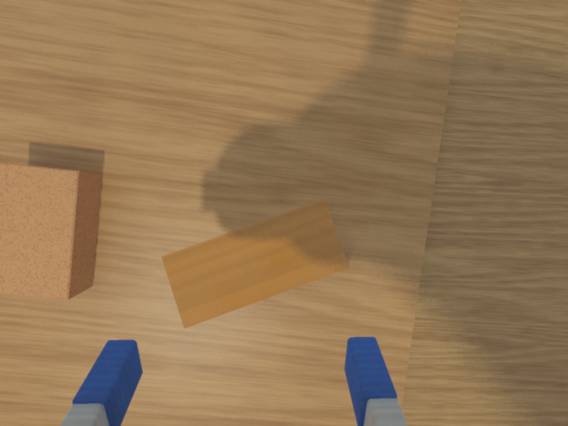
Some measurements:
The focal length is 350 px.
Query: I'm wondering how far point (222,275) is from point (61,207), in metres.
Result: 0.10 meters
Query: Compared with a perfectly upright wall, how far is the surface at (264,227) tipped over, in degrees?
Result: 79°
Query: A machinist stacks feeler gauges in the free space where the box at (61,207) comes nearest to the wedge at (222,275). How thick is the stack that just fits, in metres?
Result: 0.04 meters
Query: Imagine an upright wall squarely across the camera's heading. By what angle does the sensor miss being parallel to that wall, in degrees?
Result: 85°
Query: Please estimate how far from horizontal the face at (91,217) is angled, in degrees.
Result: 90°
